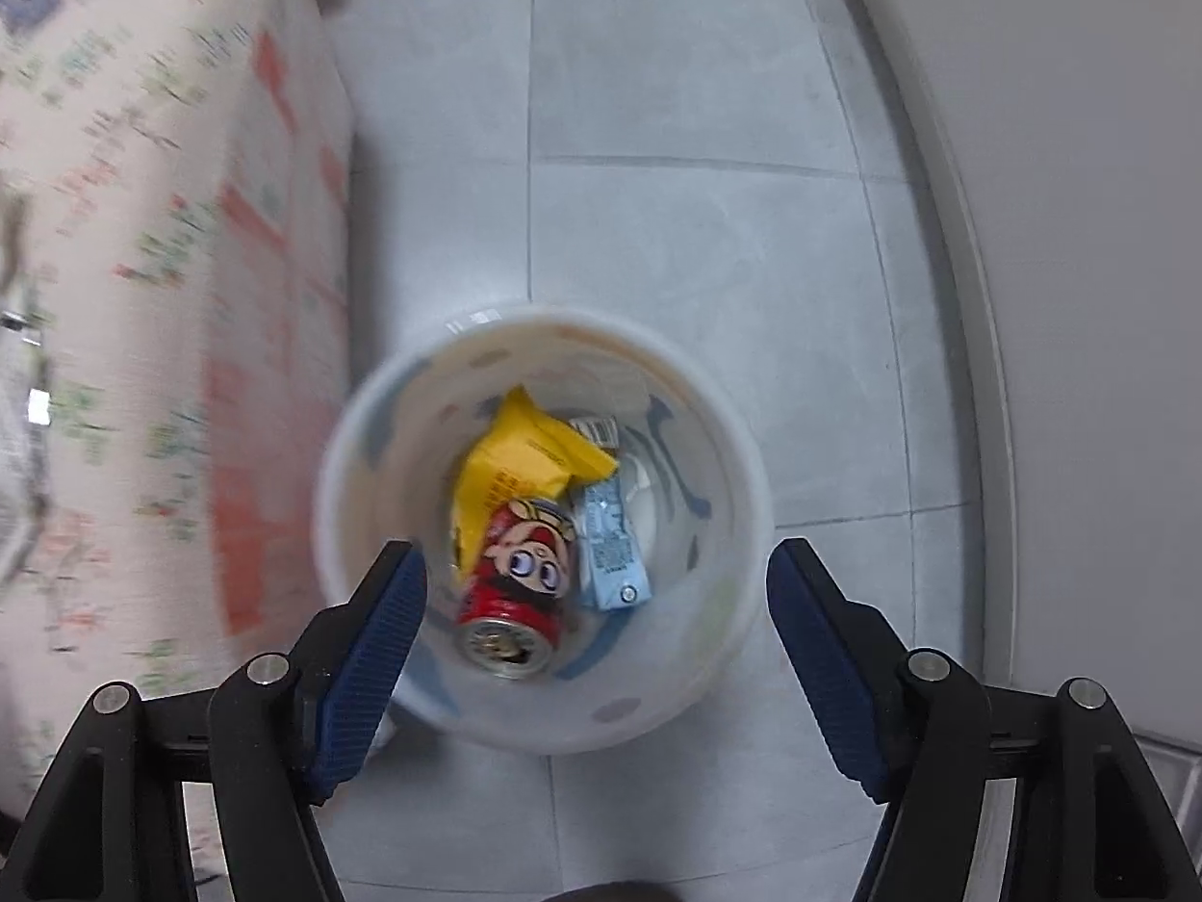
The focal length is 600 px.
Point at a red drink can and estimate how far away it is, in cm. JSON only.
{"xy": [511, 607], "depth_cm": 25.2}
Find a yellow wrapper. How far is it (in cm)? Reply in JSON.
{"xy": [527, 455], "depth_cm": 31.9}
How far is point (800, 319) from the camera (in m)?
0.44
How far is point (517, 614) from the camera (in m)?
0.25
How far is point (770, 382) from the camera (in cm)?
42.7
